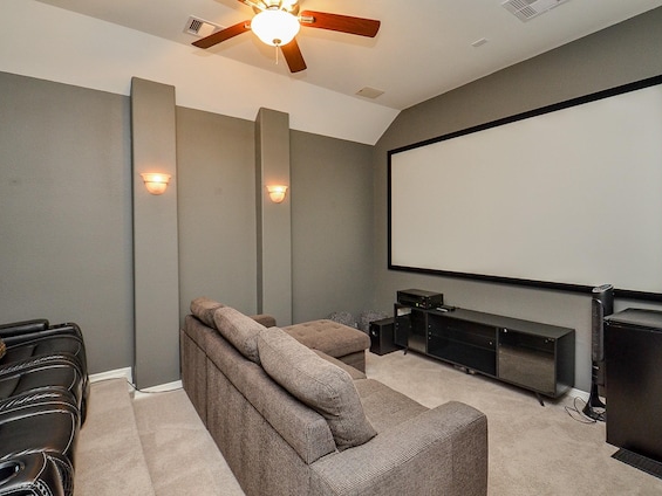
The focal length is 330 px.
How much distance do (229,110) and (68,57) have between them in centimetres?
146

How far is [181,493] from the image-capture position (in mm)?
2006

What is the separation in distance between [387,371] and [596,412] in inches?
74.1

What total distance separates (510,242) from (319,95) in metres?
2.85

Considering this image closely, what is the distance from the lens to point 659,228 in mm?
2627

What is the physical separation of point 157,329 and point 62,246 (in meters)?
1.13

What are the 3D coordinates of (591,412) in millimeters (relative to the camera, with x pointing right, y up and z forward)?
(2189, -1384, 2781)

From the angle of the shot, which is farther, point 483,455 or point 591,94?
point 591,94

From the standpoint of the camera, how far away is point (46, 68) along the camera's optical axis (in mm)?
2922

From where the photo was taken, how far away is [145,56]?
3104 millimetres

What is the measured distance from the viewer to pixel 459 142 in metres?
4.06

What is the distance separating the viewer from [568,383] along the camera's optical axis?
3.08 meters

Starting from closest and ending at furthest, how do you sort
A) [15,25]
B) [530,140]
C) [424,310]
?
[15,25]
[530,140]
[424,310]

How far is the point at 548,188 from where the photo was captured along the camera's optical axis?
3.28 m

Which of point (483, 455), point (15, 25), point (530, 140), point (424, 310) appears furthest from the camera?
point (424, 310)

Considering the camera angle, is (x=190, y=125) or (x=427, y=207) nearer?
(x=190, y=125)

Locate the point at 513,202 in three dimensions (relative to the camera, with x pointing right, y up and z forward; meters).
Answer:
(1.97, 0.49, 3.56)

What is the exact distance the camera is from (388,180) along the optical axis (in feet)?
16.6

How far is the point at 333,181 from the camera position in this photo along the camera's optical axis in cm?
489

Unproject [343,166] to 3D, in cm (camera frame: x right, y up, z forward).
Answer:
(20, 122, 501)

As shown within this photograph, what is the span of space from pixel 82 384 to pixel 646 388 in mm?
3866

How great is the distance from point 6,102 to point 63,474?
3.11 m
